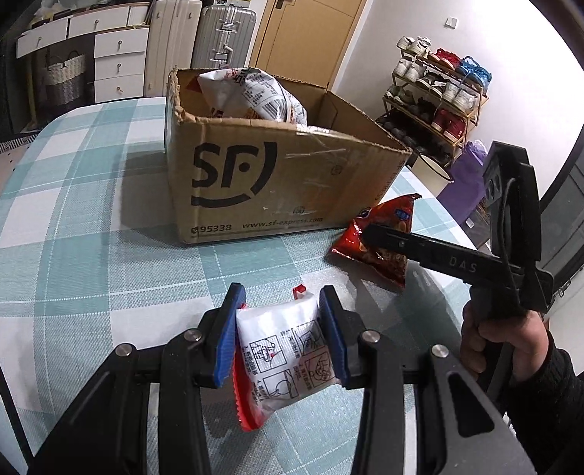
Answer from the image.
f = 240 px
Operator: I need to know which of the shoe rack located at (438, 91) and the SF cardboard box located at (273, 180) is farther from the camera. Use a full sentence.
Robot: Of the shoe rack located at (438, 91) and the SF cardboard box located at (273, 180), the camera is farther from the shoe rack.
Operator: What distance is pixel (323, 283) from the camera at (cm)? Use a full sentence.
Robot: From the viewpoint of this photo, pixel (323, 283) is 20.6 cm away.
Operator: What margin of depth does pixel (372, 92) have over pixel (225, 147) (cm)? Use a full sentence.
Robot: The distance from the camera to pixel (372, 92) exceeds that to pixel (225, 147) by 198.6 cm.
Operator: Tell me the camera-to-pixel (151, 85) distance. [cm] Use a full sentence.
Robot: In this image, the depth of pixel (151, 85) is roughly 111.3 cm.
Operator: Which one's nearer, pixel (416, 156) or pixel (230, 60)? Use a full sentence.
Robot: Comparing how far pixel (416, 156) and pixel (230, 60) are from the camera, the nearer is pixel (230, 60).
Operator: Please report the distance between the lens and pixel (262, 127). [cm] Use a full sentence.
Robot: Pixel (262, 127) is at a depth of 12.5 cm.
